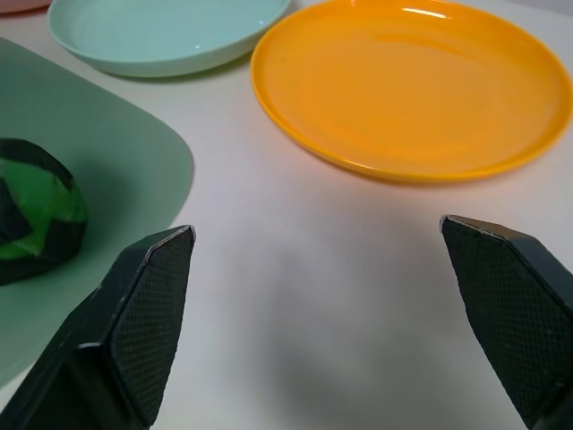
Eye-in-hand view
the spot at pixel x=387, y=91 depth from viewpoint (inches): 9.5
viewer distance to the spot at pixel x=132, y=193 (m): 0.197
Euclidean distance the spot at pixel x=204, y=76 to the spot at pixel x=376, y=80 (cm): 12.6
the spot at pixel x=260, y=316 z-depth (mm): 150
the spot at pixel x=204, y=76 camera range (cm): 26.6
